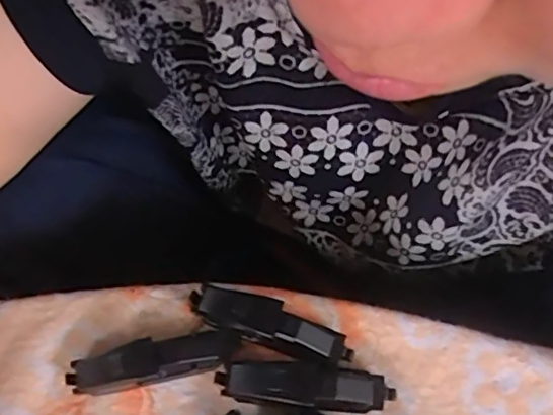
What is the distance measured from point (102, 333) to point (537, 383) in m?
0.21

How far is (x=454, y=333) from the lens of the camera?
28.0 centimetres

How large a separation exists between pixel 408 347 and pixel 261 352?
0.07 metres

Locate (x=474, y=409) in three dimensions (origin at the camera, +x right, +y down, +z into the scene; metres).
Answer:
(0.092, 0.094, 0.266)

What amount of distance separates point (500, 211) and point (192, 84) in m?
0.19

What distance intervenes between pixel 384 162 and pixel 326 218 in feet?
0.21

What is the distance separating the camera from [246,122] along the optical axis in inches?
12.51

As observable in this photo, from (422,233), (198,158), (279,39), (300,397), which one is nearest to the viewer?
(300,397)

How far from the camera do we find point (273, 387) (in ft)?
0.85

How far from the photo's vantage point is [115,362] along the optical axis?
0.27 m

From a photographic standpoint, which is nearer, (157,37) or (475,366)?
(475,366)

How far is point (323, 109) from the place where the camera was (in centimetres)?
31.1

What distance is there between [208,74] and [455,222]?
0.17 metres

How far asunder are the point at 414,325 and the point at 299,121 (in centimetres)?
12.4

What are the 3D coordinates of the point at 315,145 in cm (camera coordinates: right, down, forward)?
(2.2, -3.5, 32.4)

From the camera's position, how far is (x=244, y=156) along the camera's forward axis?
40.2cm

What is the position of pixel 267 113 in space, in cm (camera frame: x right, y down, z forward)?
(-0.5, -5.2, 31.6)

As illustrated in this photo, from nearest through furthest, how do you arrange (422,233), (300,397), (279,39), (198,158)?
(300,397)
(279,39)
(422,233)
(198,158)

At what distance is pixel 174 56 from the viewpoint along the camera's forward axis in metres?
0.32

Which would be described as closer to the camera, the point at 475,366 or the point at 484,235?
the point at 475,366

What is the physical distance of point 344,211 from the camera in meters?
0.37

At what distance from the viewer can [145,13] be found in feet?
0.95

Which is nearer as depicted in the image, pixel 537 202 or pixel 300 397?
pixel 300 397
